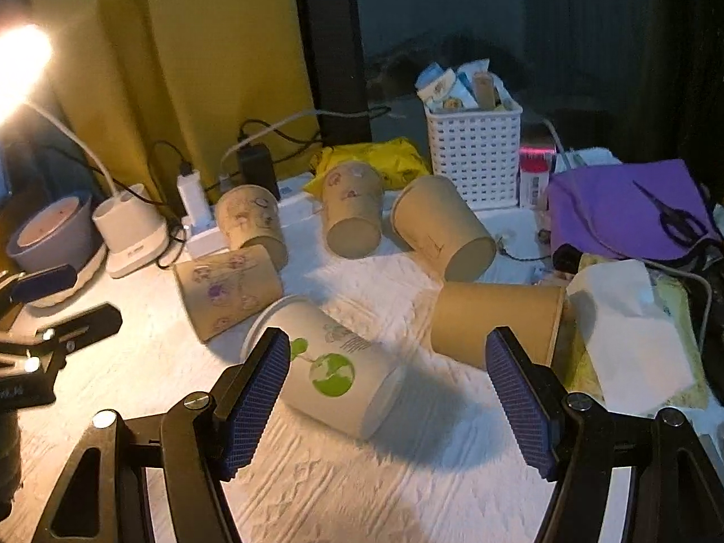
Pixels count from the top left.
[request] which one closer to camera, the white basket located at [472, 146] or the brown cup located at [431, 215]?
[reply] the brown cup
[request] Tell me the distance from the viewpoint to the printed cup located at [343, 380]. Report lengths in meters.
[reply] 0.172 meters
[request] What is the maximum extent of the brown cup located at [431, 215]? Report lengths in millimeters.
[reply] 102 millimeters
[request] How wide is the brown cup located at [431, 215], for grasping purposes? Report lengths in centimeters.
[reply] 5.6 centimeters
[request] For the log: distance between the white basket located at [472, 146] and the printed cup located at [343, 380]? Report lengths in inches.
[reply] 10.5 inches
